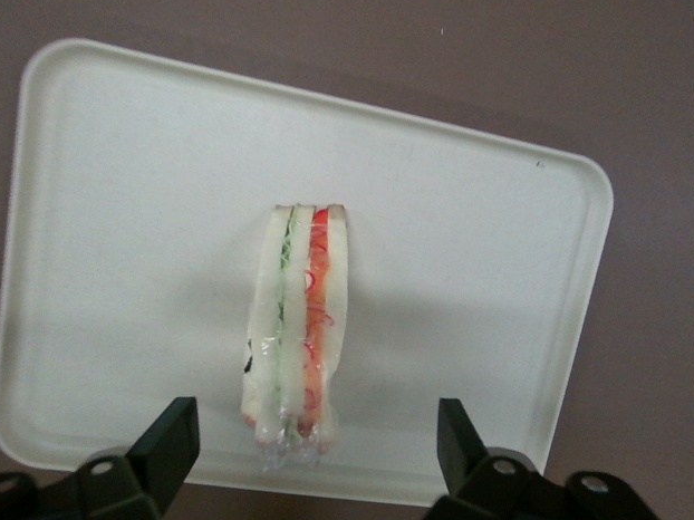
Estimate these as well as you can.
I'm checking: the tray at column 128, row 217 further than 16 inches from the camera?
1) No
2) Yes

1

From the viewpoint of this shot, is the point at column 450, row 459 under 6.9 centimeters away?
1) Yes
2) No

2

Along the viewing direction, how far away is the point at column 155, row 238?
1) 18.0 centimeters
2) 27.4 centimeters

2

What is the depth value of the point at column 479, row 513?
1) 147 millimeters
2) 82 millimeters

2

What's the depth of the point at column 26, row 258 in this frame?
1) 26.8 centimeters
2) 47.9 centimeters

1

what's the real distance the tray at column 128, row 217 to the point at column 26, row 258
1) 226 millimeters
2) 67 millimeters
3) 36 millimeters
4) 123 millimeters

2

